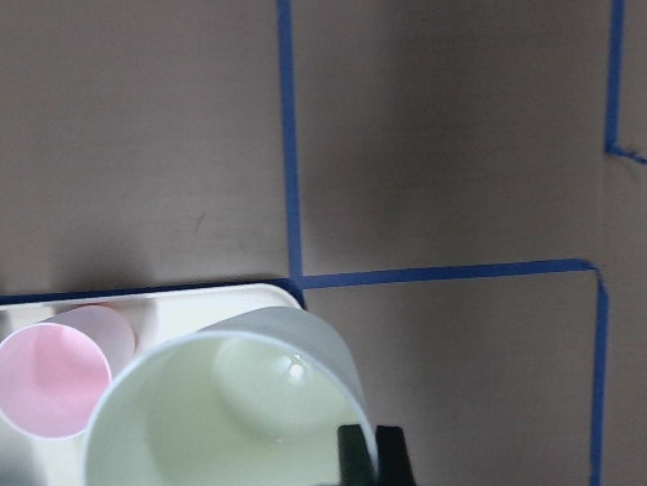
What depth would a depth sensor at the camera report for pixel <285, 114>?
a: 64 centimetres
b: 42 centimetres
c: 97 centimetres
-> b
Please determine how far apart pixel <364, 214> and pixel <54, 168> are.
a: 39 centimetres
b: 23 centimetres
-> b
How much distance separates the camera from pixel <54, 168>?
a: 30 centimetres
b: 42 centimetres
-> b
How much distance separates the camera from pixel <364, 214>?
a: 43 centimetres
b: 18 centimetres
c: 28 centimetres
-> a
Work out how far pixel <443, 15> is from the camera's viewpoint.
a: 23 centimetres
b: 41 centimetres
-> b
